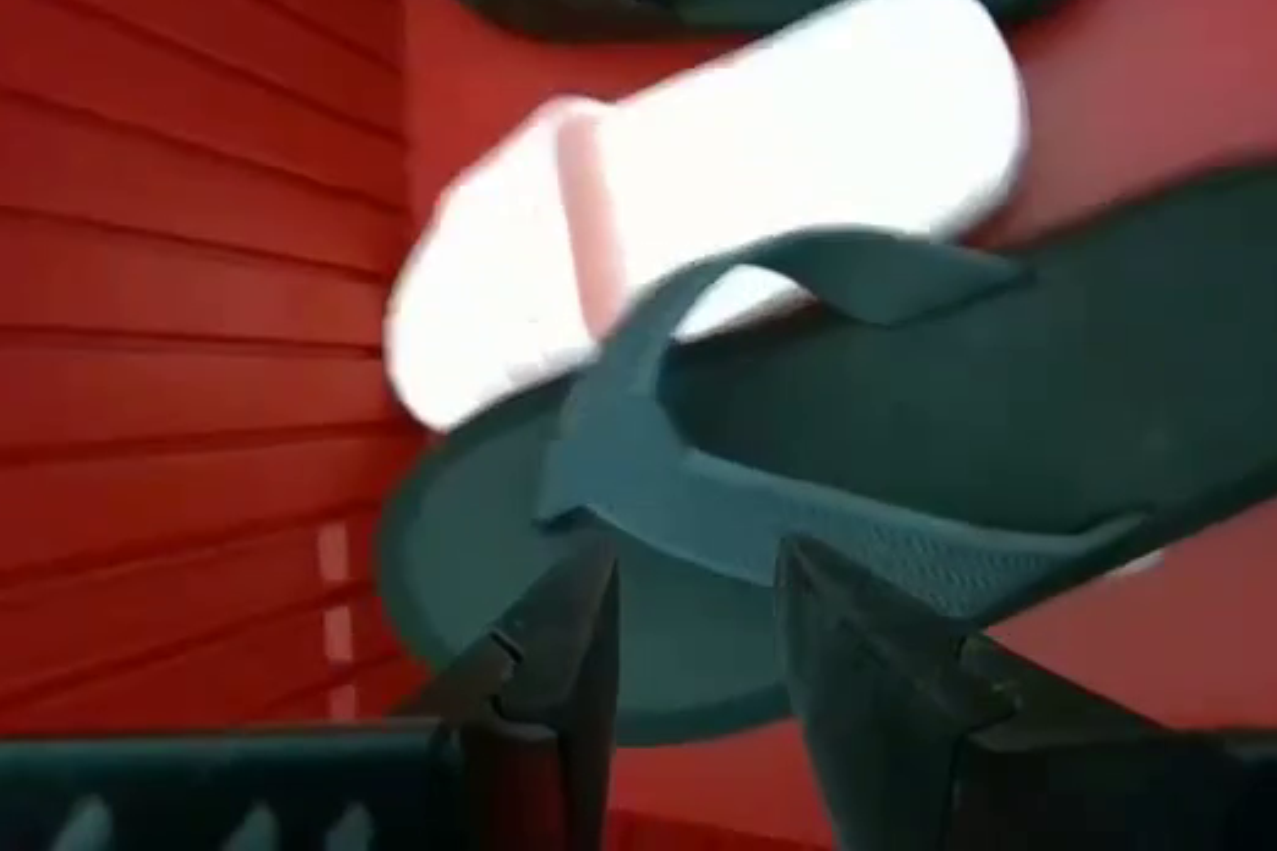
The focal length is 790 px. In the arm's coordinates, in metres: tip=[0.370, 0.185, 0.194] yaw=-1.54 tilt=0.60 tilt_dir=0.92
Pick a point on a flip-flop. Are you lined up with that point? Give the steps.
Flip-flop: at (1048, 399)
Going straight down, the gripper lands at: (827, 509)
Offset right in the image: about 0.043 m
Offset up in the image: about 0.026 m
Image right, in the arm's axes = (cos(yaw), sin(yaw)) = (cos(-1.54), sin(-1.54)) = (0.031, -1.000)
Image up, in the arm's axes = (-sin(yaw), cos(yaw)) = (1.000, 0.031)
Move = offset right * image right + offset up * image up = 0.043 * (0.031, -1.000) + 0.026 * (1.000, 0.031) = (0.027, -0.042) m
Goal = tip + move = (0.370, 0.185) + (0.027, -0.042) = (0.397, 0.143) m
Distance to move = sqrt(0.027^2 + (-0.042)^2) = 0.050 m
Lined up (within 0.02 m)? 0.050 >= 0.02, so no
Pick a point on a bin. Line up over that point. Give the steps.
Bin: at (152, 150)
Going straight down, the gripper lands at: (827, 509)
Offset right in the image: about -0.201 m
Offset up in the image: about 0.105 m
Image right, in the arm's axes = (cos(yaw), sin(yaw)) = (cos(-1.54), sin(-1.54)) = (0.031, -1.000)
Image up, in the arm's axes = (-sin(yaw), cos(yaw)) = (1.000, 0.031)
Move = offset right * image right + offset up * image up = -0.201 * (0.031, -1.000) + 0.105 * (1.000, 0.031) = (0.099, 0.204) m
Goal = tip + move = (0.370, 0.185) + (0.099, 0.204) = (0.469, 0.389) m
Distance to move = sqrt(0.099^2 + 0.204^2) = 0.227 m
Lined up to begin with (within 0.02 m)? 0.227 >= 0.02, so no
